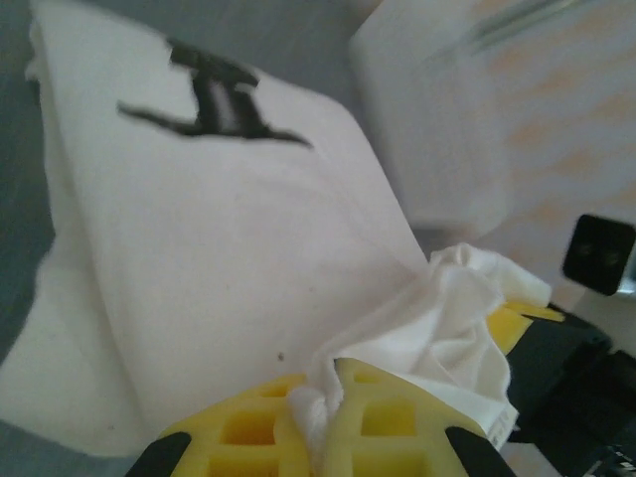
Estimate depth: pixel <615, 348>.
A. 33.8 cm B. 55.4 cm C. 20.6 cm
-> C.
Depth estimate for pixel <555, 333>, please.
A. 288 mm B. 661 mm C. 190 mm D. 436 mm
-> C.
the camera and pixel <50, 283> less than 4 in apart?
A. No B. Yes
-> A.
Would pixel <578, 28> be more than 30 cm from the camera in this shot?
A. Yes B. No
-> A.
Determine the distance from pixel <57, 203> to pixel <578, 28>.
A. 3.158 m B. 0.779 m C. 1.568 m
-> B.
